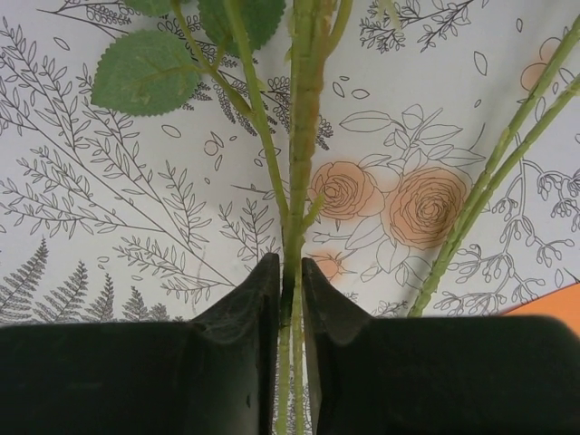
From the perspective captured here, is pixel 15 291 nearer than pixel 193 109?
No

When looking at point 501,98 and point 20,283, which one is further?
point 20,283

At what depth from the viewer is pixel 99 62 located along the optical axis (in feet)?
0.427

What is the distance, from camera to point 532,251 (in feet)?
0.552

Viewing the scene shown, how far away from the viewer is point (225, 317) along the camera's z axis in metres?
0.082

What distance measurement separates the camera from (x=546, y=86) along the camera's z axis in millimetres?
139

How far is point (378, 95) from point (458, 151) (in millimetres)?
42

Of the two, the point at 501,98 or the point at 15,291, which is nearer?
the point at 501,98

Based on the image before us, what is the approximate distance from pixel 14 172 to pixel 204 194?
78mm

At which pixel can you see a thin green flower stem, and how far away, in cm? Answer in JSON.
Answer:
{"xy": [303, 136], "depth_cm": 13.7}

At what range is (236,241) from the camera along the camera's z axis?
0.160m

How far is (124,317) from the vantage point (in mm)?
174

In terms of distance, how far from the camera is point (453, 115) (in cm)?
14.3

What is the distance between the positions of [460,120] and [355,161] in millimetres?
45

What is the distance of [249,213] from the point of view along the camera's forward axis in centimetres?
15.5

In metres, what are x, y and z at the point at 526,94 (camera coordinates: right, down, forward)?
(0.096, -0.049, 0.141)

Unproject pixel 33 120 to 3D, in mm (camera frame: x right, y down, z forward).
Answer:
(-99, -38, 137)

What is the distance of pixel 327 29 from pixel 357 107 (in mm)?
31
